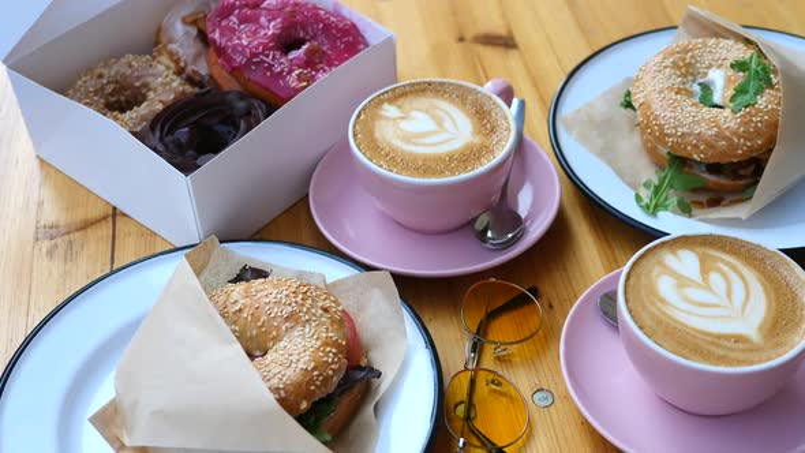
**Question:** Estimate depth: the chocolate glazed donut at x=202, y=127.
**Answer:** 85cm

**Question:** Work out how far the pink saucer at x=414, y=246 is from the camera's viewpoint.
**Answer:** 83cm

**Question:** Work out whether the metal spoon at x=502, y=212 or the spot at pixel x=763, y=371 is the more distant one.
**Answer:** the metal spoon at x=502, y=212

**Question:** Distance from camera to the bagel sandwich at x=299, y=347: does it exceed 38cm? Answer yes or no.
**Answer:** yes

